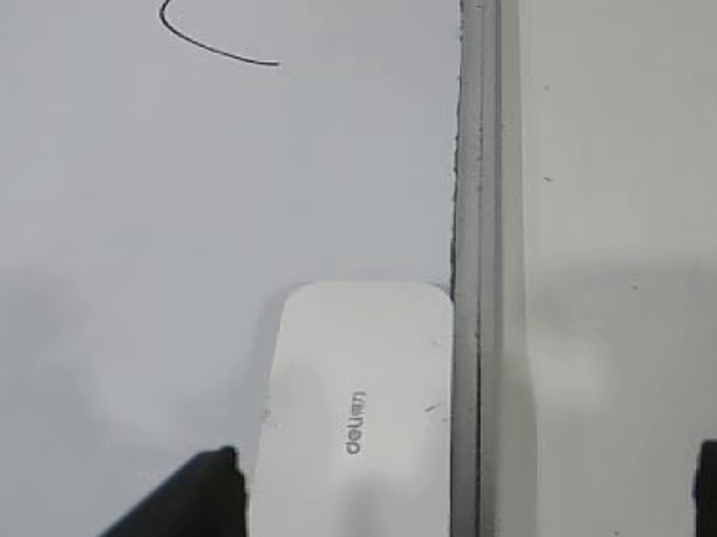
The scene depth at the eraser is 29.3cm.
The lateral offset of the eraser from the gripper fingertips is 3.3cm left.
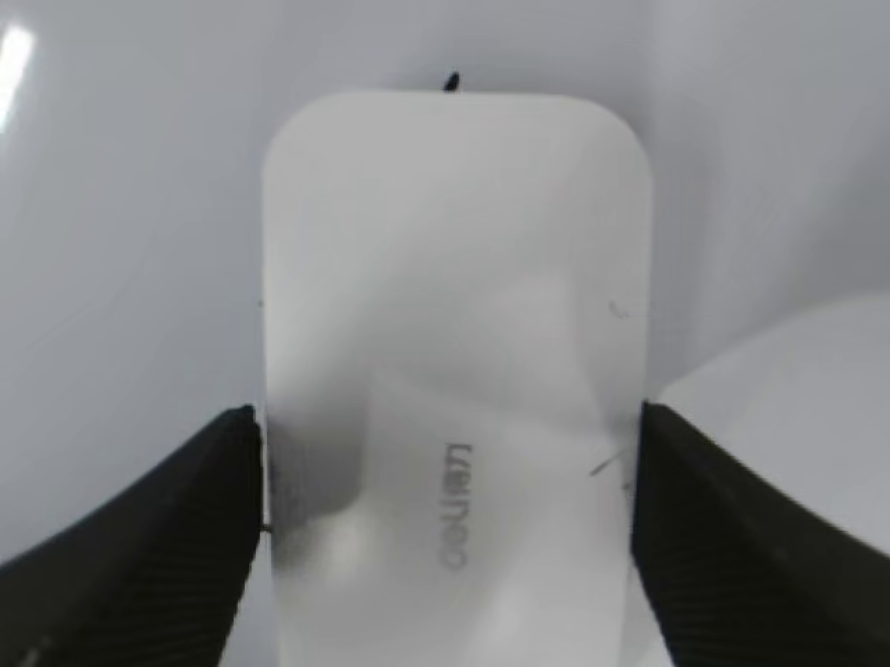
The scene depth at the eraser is 10.8cm.
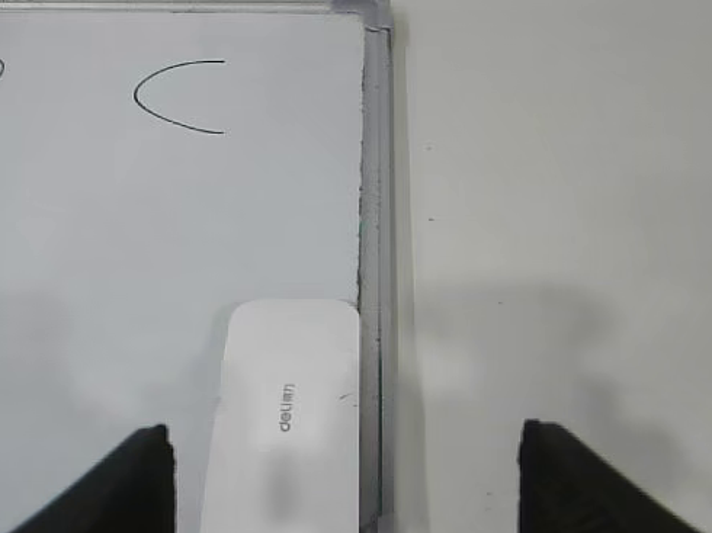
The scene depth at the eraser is 29.5cm.
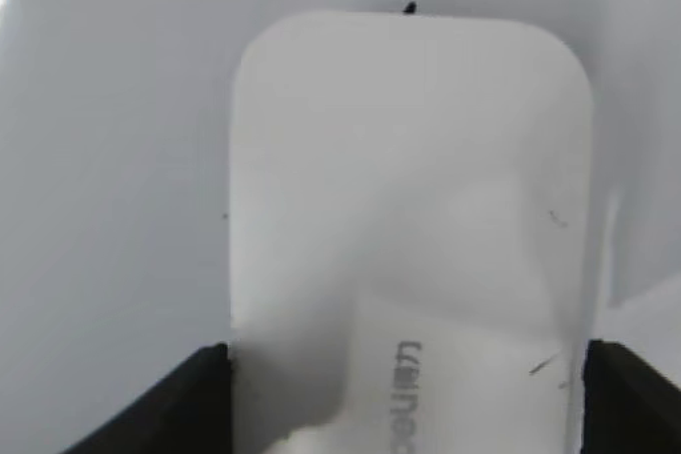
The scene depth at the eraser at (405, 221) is 11.0cm.
